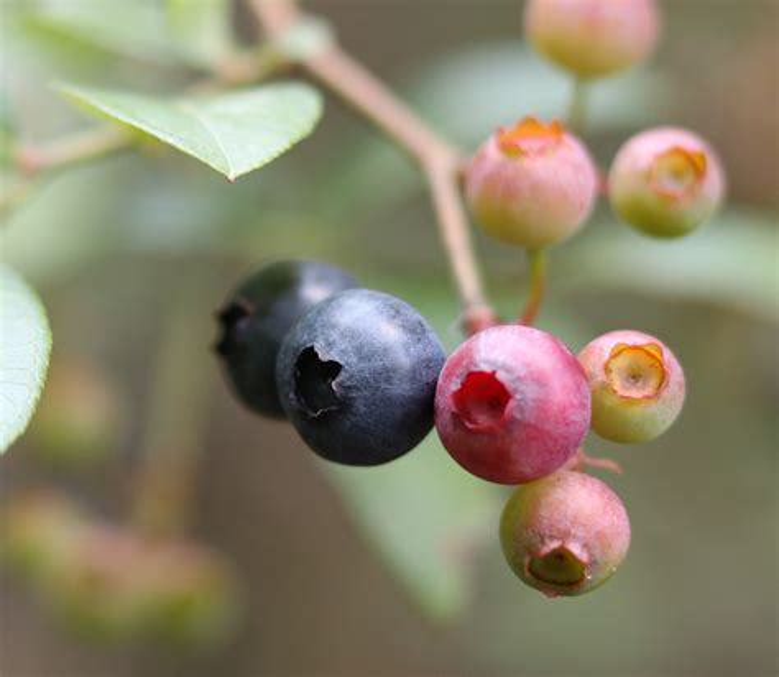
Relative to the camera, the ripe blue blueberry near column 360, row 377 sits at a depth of 132 millimetres.
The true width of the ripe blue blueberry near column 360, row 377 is 13 millimetres.
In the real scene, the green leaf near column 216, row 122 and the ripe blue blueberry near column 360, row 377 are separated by 25 millimetres, point to point.
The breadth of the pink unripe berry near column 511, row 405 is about 11 millimetres.
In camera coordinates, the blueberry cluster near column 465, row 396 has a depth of 128 millimetres.
